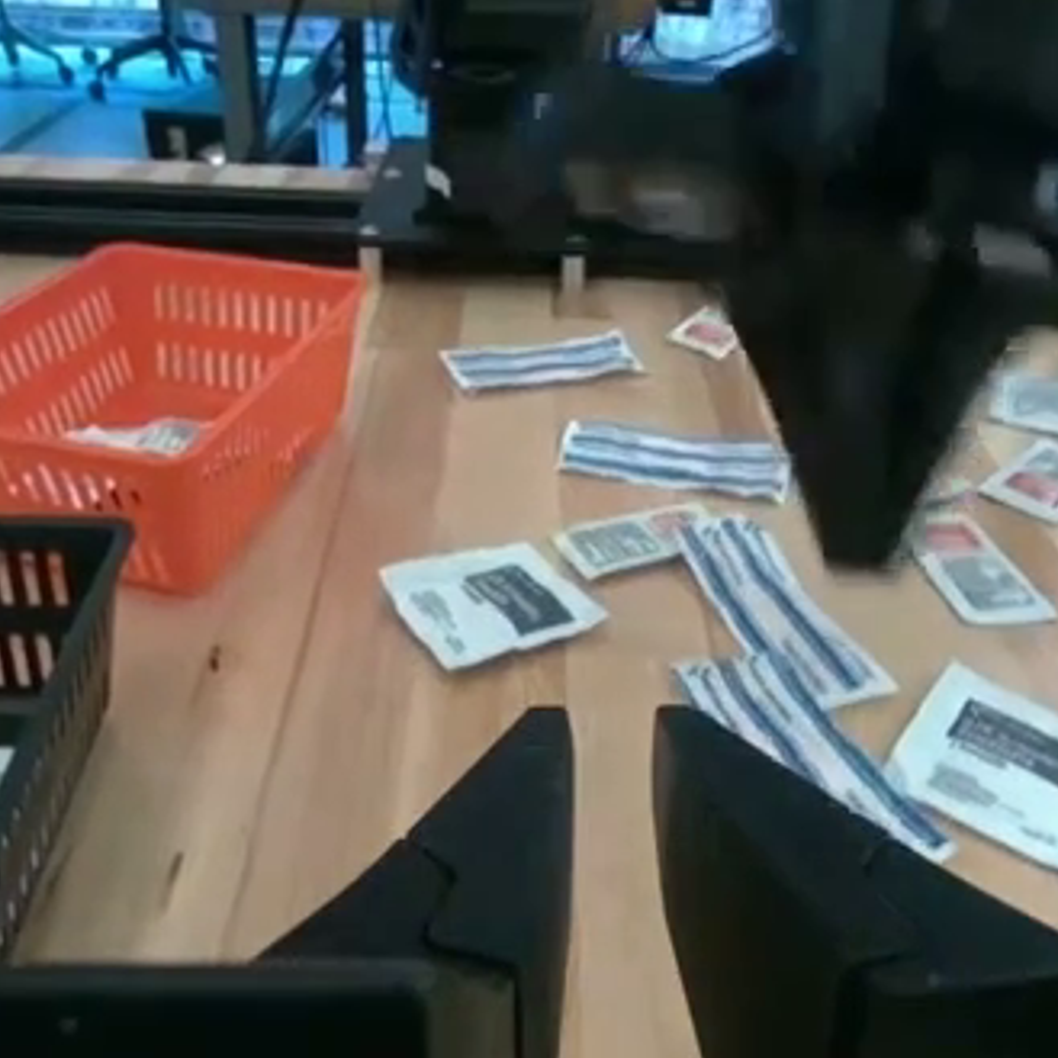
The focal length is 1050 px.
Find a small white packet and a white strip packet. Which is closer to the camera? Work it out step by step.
Small white packet: at (490, 602), depth ≈ 32.8 cm
White strip packet: at (1004, 763), depth ≈ 28.2 cm
Depths: 28.2 < 32.8
Answer: white strip packet
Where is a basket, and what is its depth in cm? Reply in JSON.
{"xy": [162, 332], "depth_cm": 42.8}
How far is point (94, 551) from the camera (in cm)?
26.1
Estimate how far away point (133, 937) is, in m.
0.229
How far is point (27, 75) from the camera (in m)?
3.522
